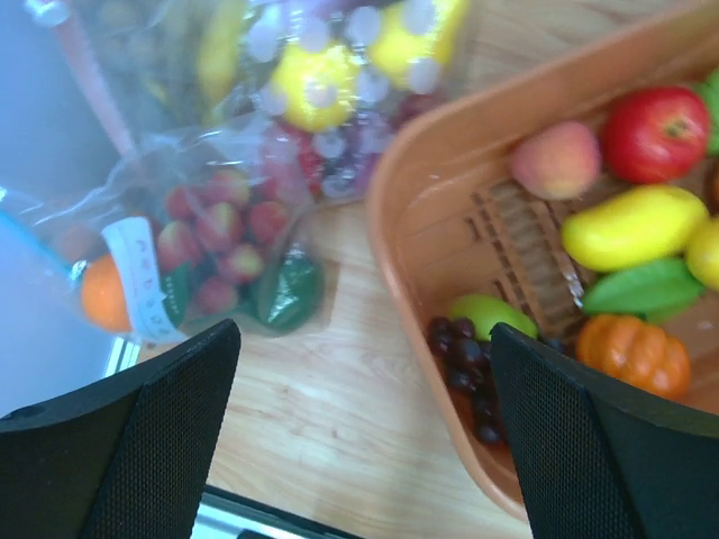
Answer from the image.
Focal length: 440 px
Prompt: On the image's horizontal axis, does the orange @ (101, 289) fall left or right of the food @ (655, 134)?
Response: Left.

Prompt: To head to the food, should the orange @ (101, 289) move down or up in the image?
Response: Up.

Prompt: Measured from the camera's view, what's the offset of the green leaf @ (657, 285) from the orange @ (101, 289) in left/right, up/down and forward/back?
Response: 46.5cm right, 0.3cm up, 2.0cm back.

